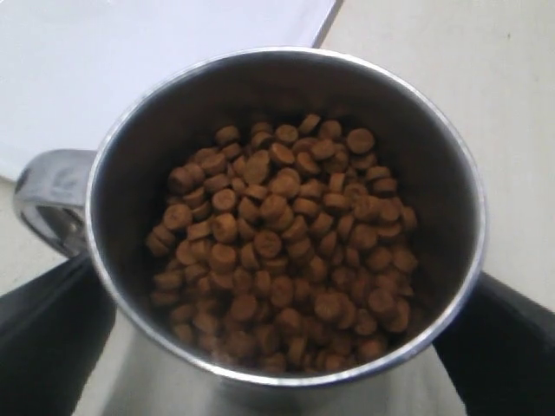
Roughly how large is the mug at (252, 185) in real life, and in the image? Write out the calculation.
True size ≈ 8.4 cm
Edges: (149, 91), (427, 345)
Size in pixels = √((427 − 149)² + (345 − 91)²) = 377 px
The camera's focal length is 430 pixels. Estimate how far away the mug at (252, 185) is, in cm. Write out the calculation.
Depth = focal length × true size ÷ size in pixels = 430 × 8.4 ÷ 377 = 9.6 cm
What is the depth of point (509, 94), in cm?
20.4
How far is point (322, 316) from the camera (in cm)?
11.0
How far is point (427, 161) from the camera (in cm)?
11.2
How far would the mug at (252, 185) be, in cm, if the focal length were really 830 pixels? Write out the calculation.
Depth = focal length × true size ÷ size in pixels = 830 × 8.4 ÷ 377 = 18.5 cm
